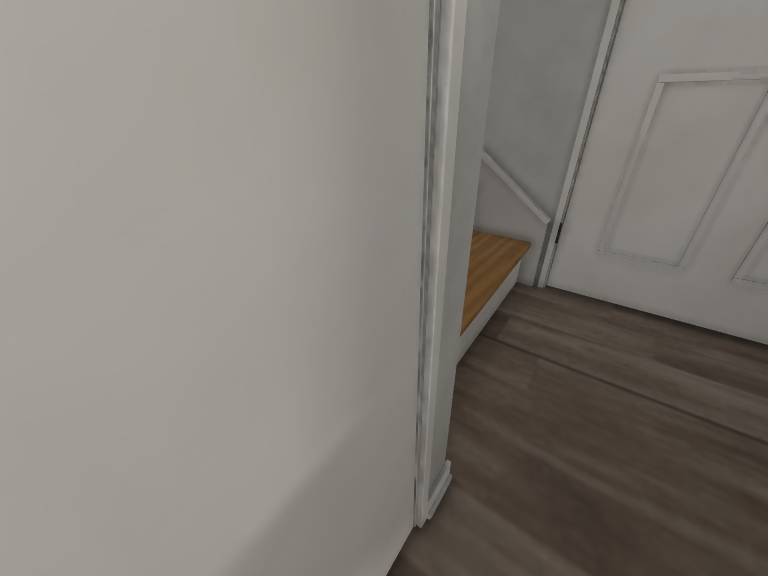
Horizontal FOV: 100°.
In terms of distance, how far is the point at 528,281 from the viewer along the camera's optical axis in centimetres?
143.0

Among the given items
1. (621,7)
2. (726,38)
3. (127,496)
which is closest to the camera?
(127,496)

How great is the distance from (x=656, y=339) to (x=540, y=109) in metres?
0.90

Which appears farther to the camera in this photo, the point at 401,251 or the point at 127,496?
the point at 401,251

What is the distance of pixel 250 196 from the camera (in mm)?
157

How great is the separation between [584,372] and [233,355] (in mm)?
1112

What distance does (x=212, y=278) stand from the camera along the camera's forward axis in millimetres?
153

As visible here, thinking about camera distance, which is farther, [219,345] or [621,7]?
[621,7]

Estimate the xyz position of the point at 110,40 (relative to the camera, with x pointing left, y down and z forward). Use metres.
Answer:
(0.087, -0.079, 0.102)

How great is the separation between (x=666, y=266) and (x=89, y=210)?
4.876ft

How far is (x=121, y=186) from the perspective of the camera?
0.12 m

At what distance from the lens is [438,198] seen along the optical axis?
11.73 inches

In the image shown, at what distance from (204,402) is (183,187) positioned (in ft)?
0.36

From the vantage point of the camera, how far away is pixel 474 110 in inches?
12.76

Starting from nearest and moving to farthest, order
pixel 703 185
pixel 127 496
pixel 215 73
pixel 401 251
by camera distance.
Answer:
1. pixel 215 73
2. pixel 127 496
3. pixel 401 251
4. pixel 703 185

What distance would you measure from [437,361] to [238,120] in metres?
0.36

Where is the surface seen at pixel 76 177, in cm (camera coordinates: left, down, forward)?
(10.1, -3.6, 10.5)

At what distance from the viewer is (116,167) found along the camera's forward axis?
0.11 m

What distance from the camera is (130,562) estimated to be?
162 mm

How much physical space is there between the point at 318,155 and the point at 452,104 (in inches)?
5.63

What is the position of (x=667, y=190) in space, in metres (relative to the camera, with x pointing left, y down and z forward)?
(-0.915, -0.315, 1.034)

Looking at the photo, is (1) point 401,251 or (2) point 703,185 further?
(2) point 703,185

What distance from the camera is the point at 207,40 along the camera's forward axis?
0.405 ft
